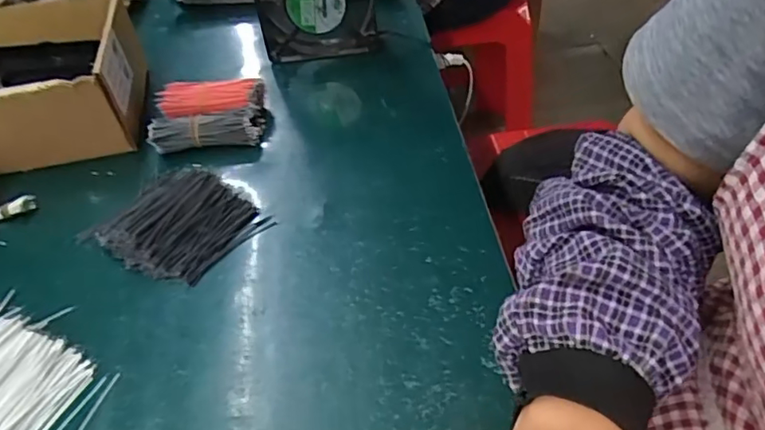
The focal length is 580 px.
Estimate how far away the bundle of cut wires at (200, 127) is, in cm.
52.6
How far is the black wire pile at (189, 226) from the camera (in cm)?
44.8
